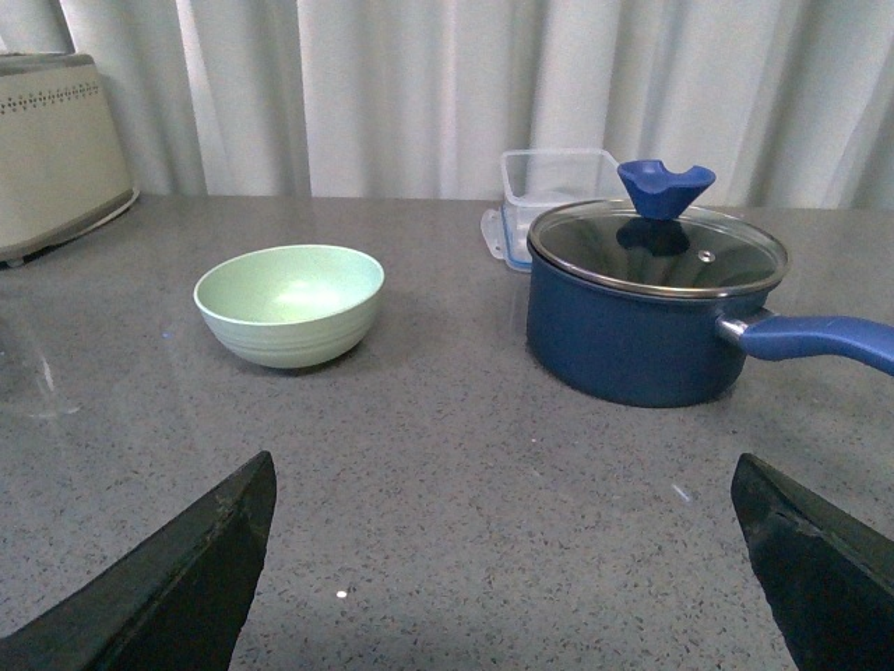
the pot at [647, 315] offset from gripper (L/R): right by 10.9 centimeters
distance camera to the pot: 32.6 centimeters
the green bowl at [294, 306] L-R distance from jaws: left by 13.7 centimeters
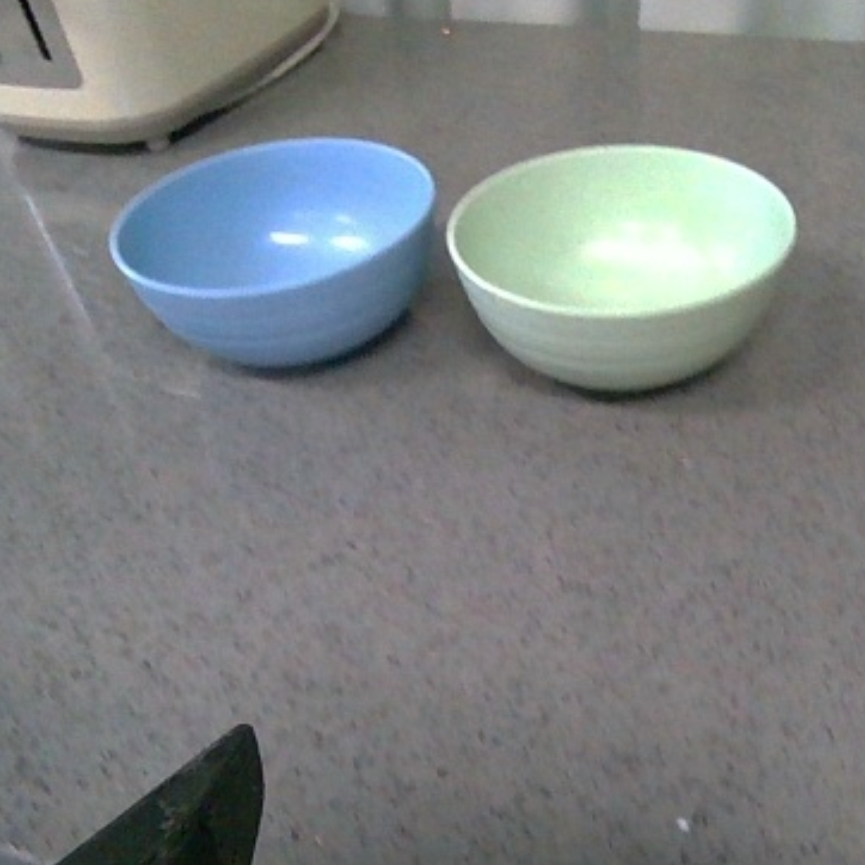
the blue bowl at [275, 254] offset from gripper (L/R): left by 14.1 centimeters
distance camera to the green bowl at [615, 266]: 42.9 centimeters
